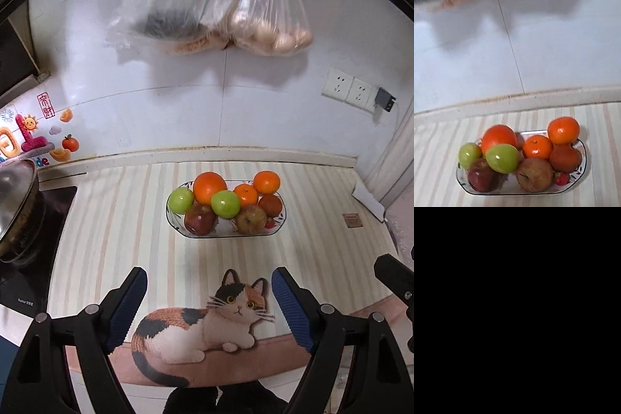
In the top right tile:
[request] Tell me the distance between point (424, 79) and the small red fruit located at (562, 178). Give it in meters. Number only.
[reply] 0.45
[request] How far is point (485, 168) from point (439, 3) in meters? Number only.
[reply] 0.34
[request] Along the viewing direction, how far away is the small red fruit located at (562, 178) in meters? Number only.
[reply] 0.39
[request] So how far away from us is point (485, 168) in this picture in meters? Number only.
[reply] 0.41
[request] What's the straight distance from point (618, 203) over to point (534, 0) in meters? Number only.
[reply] 0.43
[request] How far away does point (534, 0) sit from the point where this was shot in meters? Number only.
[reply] 0.44
